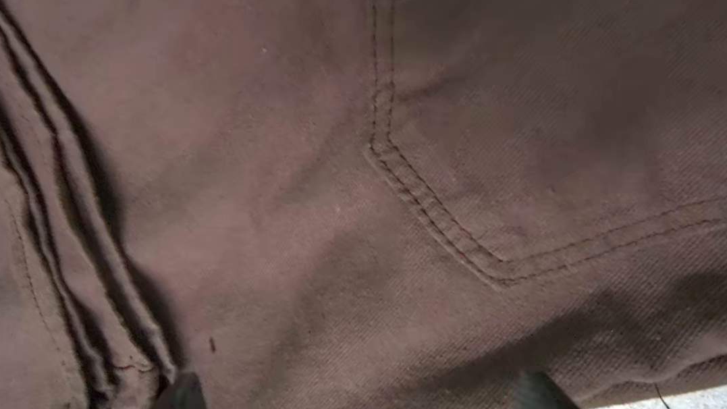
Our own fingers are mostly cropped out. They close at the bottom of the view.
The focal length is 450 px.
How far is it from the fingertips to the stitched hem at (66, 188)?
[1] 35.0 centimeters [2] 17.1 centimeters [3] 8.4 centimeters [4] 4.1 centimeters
[2]
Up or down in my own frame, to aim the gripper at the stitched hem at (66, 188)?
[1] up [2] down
[2]
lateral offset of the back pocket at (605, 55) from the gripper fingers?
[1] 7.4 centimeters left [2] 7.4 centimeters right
[2]
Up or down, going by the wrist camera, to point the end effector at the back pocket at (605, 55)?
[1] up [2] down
[1]
